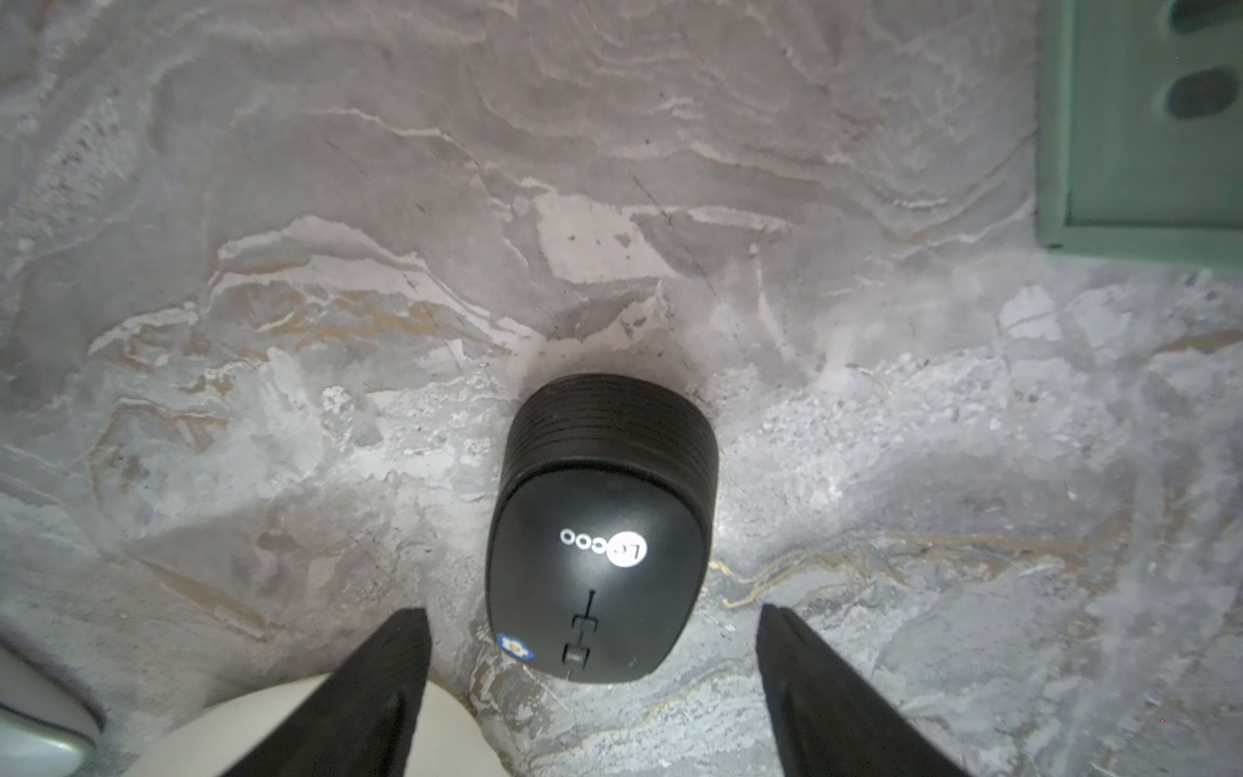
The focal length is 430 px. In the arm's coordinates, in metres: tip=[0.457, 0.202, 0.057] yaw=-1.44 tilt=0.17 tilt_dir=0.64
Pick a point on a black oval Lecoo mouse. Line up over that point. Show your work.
Black oval Lecoo mouse: pixel (599, 539)
Where the gripper would land: (604, 586)
Error right in the picture ≈ -0.001 m
Error up in the picture ≈ 0.013 m
Picture right, in the arm's axes = (cos(yaw), sin(yaw)) = (cos(-1.44), sin(-1.44)) = (0.130, -0.991)
Picture up, in the arm's axes = (-sin(yaw), cos(yaw)) = (0.991, 0.130)
Move = error right × picture right + error up × picture up = -0.001 × (0.130, -0.991) + 0.013 × (0.991, 0.130) = (0.013, 0.003) m
Target = tip + move = (0.457, 0.202) + (0.013, 0.003) = (0.470, 0.205) m
Distance to move = √(0.013² + 0.003²) = 0.013 m
Lined up before moving (within 0.02 m)? 0.013 < 0.02, so yes
